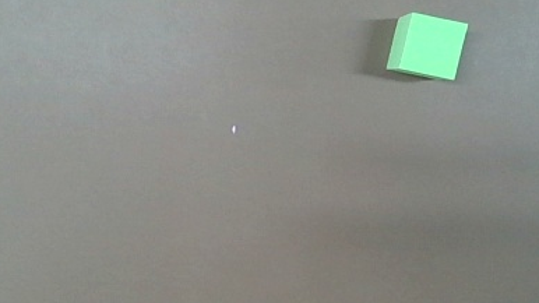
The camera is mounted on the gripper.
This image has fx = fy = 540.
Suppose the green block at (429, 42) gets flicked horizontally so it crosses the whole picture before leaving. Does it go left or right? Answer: Left
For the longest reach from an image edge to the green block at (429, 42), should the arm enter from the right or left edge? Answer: Left
